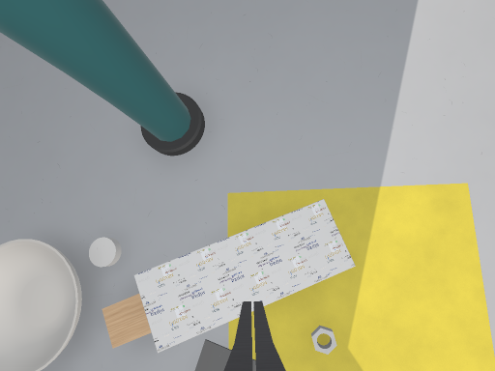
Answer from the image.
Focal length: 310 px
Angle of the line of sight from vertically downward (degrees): 13 deg
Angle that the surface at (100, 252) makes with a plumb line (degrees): 90 deg
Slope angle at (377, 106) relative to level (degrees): 0 deg
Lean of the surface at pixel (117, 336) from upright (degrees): 90 deg
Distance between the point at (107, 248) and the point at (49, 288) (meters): 0.10 m
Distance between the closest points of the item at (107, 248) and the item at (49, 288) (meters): 0.02 m
